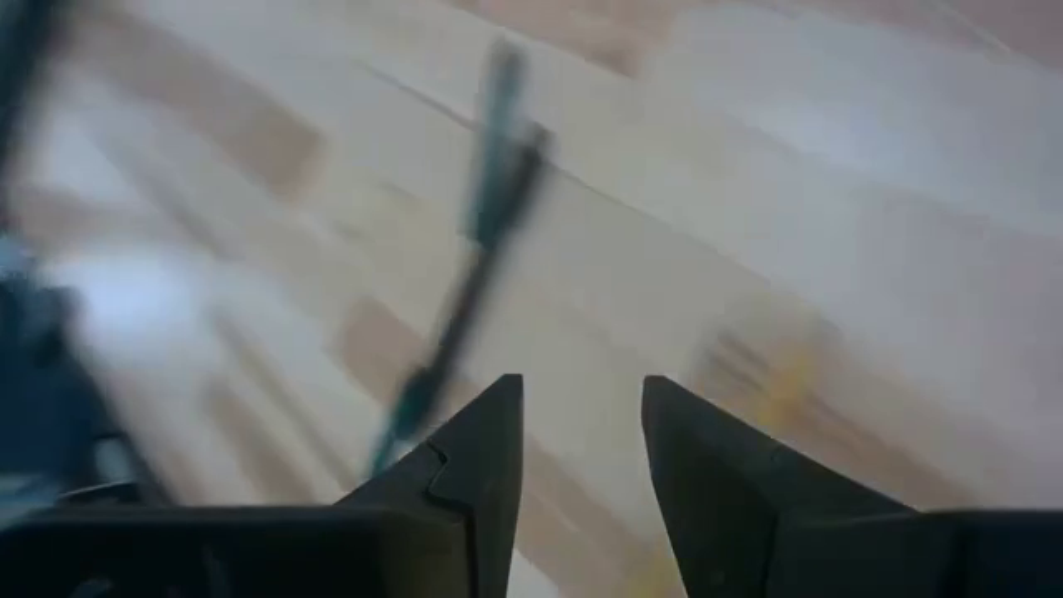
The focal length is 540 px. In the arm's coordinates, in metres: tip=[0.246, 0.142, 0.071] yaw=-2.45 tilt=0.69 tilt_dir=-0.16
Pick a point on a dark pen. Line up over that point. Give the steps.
Dark pen: at (470, 294)
Going straight down, the gripper lands at: (689, 389)
Offset right in the image ≈ -0.093 m
Offset up in the image ≈ 0.040 m
Image right, in the arm's axes = (cos(yaw), sin(yaw)) = (cos(-2.45), sin(-2.45)) = (-0.770, -0.638)
Image up, in the arm's axes = (-sin(yaw), cos(yaw)) = (0.638, -0.770)
Move = offset right × image right + offset up × image up = -0.093 × (-0.770, -0.638) + 0.040 × (0.638, -0.770) = (0.097, 0.029) m
New position = tip + move = (0.246, 0.142) + (0.097, 0.029) = (0.343, 0.171) m
Distance to move = √(0.097² + 0.029²) = 0.101 m
Lined up already (within 0.02 m)? 0.101 ≥ 0.02, so no
